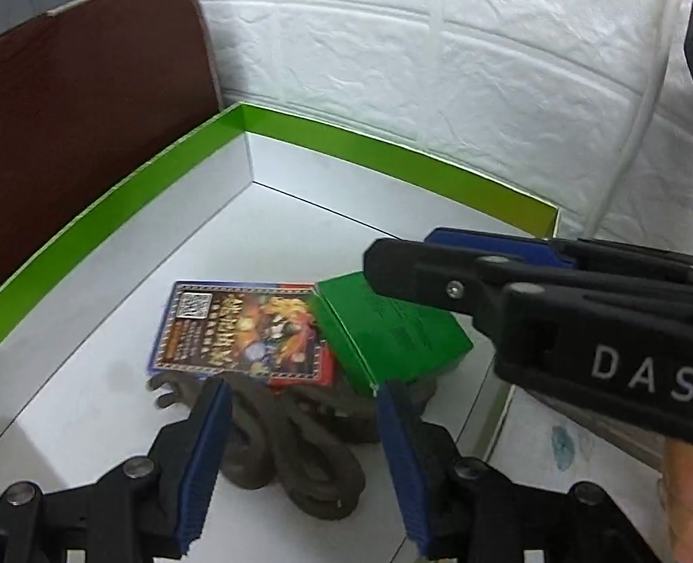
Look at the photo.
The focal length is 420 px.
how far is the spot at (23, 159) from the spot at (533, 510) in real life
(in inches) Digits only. 9.2
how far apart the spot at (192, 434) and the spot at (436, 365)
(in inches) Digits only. 4.8
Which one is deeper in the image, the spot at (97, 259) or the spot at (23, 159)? spot at (97, 259)
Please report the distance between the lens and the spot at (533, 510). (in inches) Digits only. 2.6
